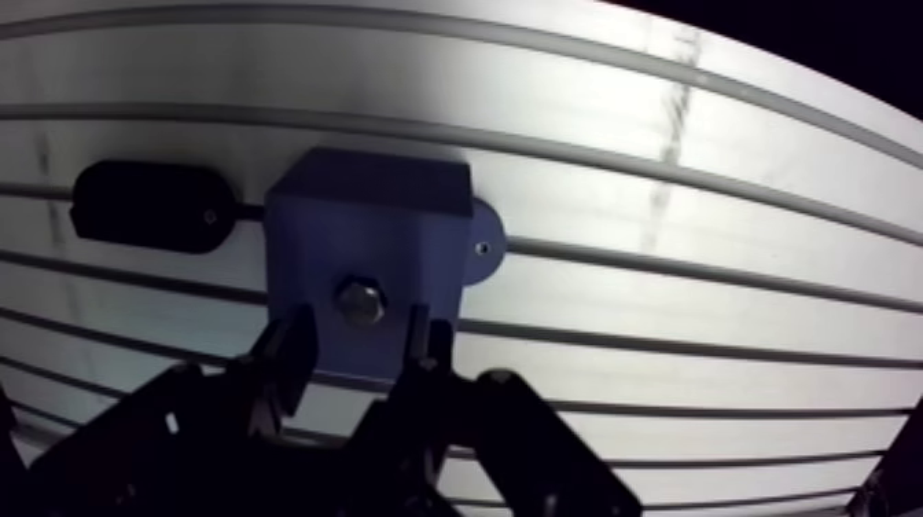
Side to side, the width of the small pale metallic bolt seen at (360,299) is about 0.018 m.
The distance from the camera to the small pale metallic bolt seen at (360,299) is 0.187 m.
